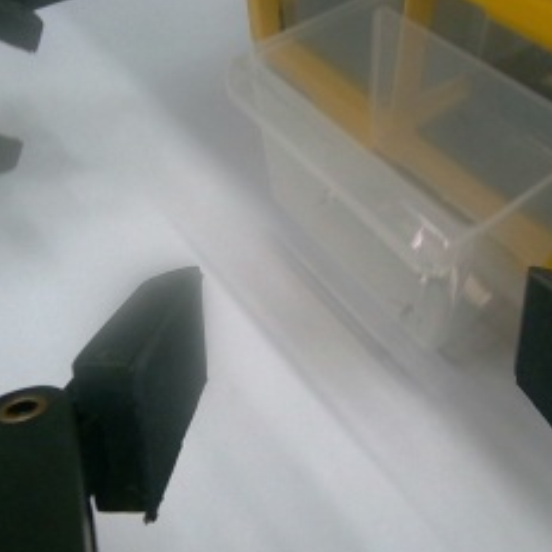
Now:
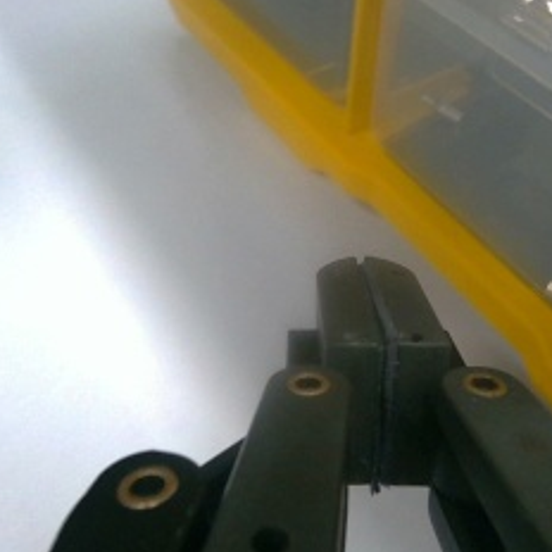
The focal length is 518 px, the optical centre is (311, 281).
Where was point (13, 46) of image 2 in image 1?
[144, 74]
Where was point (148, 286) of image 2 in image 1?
[265, 224]
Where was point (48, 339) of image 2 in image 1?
[205, 256]
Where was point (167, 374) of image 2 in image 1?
[285, 273]
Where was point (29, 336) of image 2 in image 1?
[193, 255]
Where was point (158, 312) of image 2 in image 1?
[273, 239]
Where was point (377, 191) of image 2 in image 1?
[413, 157]
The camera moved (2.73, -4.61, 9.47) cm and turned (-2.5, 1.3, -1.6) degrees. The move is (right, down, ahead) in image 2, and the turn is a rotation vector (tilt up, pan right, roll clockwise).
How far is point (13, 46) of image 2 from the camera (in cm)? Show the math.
Match in image 1: (144, 74)
Lens distortion: small
Without the rotation = (144, 74) rotated by (2.5, -1.3, 1.6) degrees = (134, 41)
Shift in x = 134 - 13 = 121 px
Pixels from centre = 134 - 311 = -177 px
Depth = (focal length * move right - pixels from centre * move ahead) / shift = (518 * 2.73 - (-177) * 9.47) / 121 = (1414.14 - (-1676.19)) / 121 = 3090.33 / 121 = 25.5 cm
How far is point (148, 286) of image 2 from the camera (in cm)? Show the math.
Match in image 1: (265, 224)
Lens distortion: small
Without the rotation = (265, 224) rotated by (2.5, -1.3, 1.6) degrees = (255, 199)
Shift in x = 255 - 148 = 107 px
Pixels from centre = 255 - 311 = -56 px
Depth = (focal length * move right - pixels from centre * move ahead) / shift = (518 * 2.73 - (-56) * 9.47) / 107 = (1414.14 - (-530.32)) / 107 = 1944.46 / 107 = 18.2 cm
